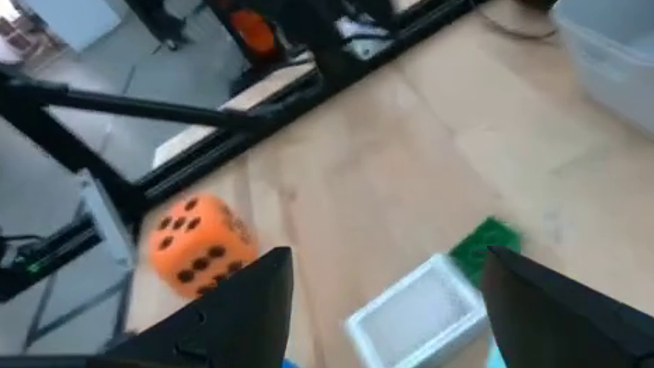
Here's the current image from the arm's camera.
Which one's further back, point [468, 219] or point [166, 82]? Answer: It would be point [166, 82].
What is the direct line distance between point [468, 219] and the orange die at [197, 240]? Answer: Looks like 24.5 cm.
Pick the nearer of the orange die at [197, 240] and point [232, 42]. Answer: The orange die at [197, 240] sits closer.
